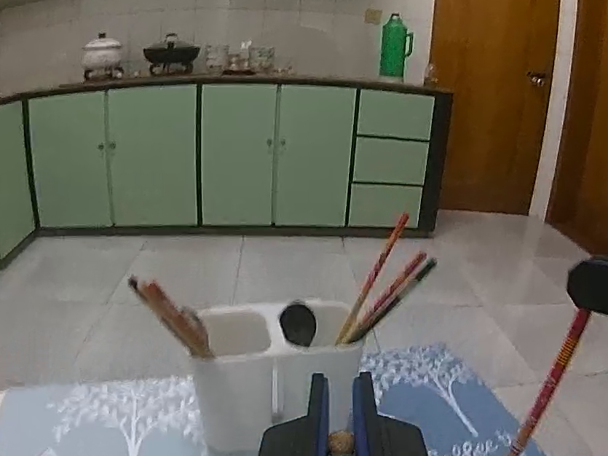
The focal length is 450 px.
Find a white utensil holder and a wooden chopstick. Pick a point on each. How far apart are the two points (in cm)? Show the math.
White utensil holder: pixel (256, 384), depth ~ 35.8 cm
Wooden chopstick: pixel (373, 319), depth ~ 36.2 cm
Difference in the image plane ~ 11.1 cm
Depth difference = 36.2 - 35.8 = 0.4 cm
Straight-line distance = sqrt(difference in the image plane**2 + depth difference**2) = sqrt(11.1**2 + 0.4**2) = 11.1 cm
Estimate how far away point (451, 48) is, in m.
2.407
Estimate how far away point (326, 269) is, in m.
1.917
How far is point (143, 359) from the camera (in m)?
1.271
